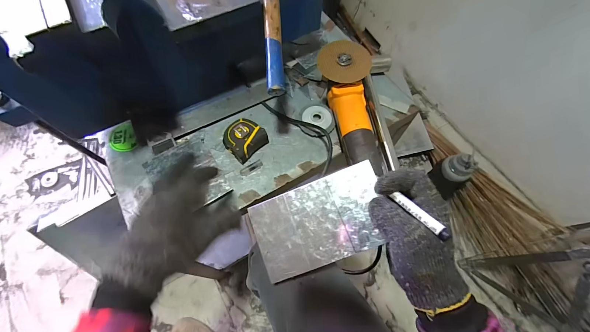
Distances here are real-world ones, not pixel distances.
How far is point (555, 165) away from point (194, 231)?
1264 mm

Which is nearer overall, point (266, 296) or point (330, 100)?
point (266, 296)

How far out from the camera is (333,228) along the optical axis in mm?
320

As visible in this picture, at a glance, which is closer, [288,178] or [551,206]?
[288,178]

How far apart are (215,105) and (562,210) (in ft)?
4.214

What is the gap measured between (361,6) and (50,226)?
149.7 centimetres

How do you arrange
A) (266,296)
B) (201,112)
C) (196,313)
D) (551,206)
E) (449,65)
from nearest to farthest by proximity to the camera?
1. (266,296)
2. (201,112)
3. (196,313)
4. (551,206)
5. (449,65)

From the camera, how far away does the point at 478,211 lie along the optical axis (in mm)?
924

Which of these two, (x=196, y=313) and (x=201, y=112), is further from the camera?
(x=196, y=313)

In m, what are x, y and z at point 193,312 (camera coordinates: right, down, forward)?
(-0.327, 0.471, 0.838)

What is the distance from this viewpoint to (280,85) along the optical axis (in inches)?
15.39

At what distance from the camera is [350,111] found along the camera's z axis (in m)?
0.473

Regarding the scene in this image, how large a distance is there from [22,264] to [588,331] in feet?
6.132

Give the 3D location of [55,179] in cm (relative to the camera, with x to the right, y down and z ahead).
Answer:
(-94.2, 5.3, 102.7)

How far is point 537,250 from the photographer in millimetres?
911

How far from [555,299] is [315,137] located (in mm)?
1022

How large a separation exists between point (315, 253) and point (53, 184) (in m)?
1.200

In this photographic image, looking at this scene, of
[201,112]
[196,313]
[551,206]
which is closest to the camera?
[201,112]

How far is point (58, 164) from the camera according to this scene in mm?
1051

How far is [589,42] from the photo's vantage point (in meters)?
0.737

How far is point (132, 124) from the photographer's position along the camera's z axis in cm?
51.3

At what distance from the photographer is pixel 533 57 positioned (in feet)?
2.976

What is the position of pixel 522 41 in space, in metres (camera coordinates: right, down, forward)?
(0.804, -0.438, 0.920)
